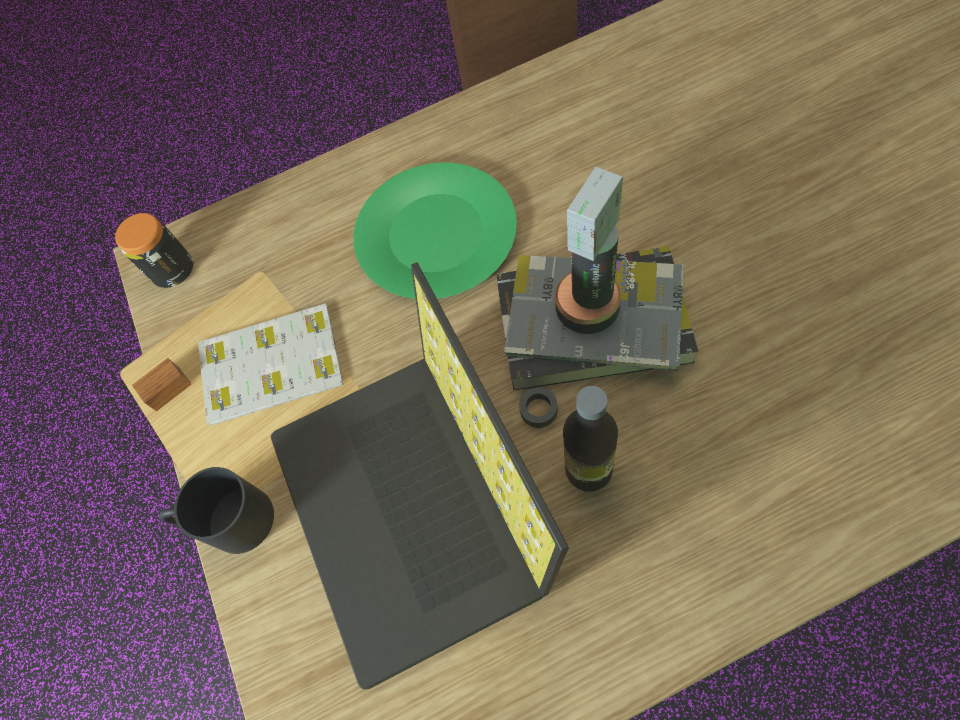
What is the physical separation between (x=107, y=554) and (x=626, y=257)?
5.340 ft

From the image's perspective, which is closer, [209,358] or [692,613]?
[692,613]

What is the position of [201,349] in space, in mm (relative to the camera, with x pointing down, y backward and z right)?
(-15, -1045, -408)

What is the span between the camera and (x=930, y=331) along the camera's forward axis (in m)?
0.93

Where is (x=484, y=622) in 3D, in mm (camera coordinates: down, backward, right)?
(306, -831, 5)

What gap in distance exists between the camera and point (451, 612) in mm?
841

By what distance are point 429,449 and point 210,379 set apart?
34.4cm

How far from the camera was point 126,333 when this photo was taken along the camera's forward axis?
218.6 cm

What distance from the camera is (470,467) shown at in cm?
91.4

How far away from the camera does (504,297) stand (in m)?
0.99

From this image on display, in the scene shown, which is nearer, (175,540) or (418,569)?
(418,569)

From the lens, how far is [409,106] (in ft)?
8.03

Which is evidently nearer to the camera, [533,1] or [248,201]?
[248,201]

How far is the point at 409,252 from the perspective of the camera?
42.54 inches

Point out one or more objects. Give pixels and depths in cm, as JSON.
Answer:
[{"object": "laptop", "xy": [418, 507], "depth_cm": 89.9}, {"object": "bottle", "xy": [590, 441], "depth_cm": 75.1}]

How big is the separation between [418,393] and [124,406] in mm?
1464

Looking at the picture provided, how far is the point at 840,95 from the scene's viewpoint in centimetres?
111.2

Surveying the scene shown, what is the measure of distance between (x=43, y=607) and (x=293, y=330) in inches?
53.68
